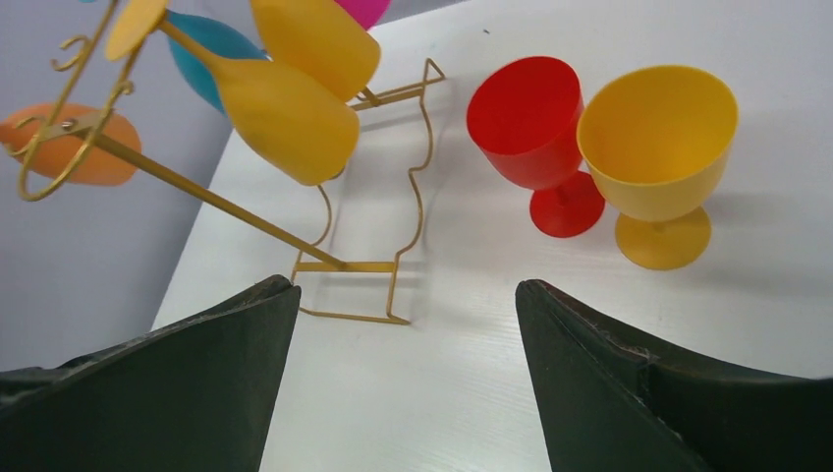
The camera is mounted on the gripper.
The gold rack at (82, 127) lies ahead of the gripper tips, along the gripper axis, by 13 cm.
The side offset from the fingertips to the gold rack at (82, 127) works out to 20 cm left.
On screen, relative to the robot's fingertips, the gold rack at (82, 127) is higher.
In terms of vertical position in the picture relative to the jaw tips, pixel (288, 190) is further up.
